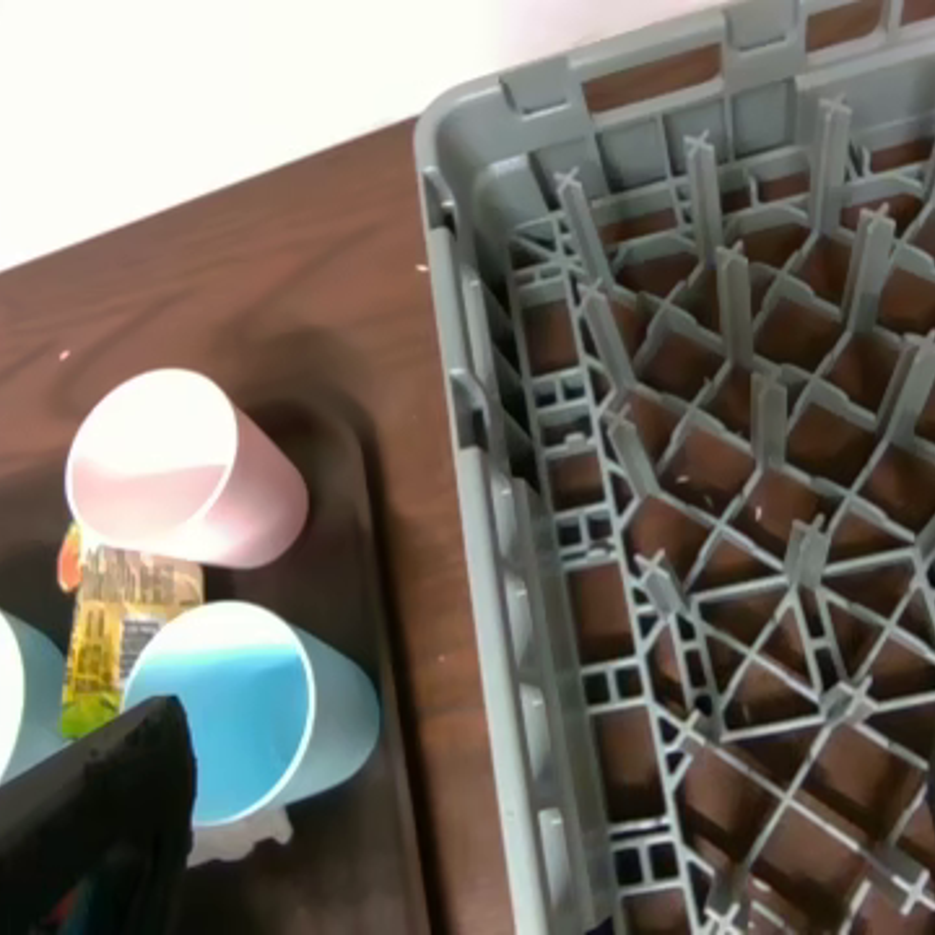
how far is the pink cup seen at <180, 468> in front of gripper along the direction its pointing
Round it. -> 27 cm
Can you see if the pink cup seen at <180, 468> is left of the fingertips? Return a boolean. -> True
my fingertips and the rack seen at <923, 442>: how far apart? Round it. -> 29 cm
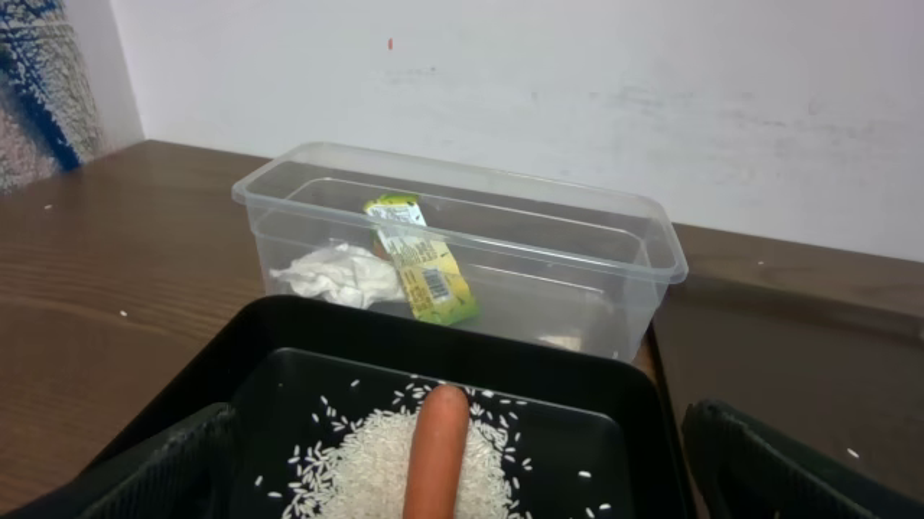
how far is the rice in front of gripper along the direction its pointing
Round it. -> 12 cm
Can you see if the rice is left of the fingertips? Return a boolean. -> True
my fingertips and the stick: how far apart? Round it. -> 16 cm
